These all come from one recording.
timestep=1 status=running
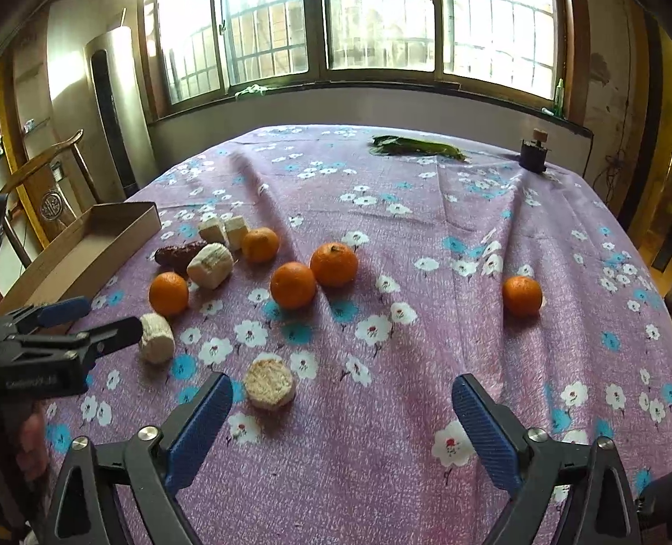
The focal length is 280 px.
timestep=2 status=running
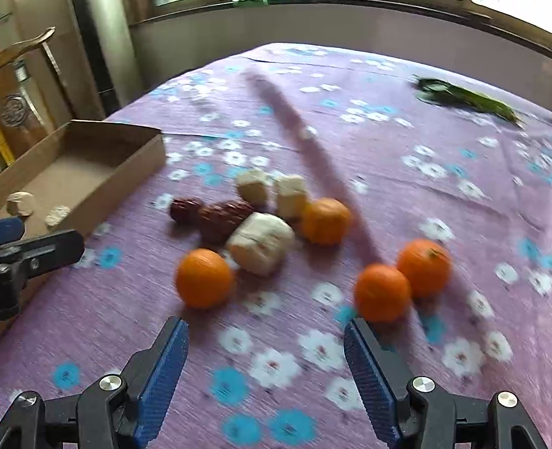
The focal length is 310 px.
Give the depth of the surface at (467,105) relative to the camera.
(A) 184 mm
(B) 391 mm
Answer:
(B)
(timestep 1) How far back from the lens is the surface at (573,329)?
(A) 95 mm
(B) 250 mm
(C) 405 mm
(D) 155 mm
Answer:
(D)
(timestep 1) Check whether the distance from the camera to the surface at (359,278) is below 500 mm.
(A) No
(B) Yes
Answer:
(B)
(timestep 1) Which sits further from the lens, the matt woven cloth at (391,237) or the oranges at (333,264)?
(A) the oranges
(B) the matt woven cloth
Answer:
(B)
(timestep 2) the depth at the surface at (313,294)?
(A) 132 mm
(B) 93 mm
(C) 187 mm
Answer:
(C)
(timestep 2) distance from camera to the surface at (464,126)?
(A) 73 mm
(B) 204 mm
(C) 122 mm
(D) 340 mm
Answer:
(D)
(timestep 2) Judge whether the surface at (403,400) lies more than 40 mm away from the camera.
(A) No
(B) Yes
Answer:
(B)
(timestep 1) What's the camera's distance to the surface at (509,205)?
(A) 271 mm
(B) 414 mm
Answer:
(A)
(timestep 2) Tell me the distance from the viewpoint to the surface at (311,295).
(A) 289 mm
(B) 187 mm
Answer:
(B)
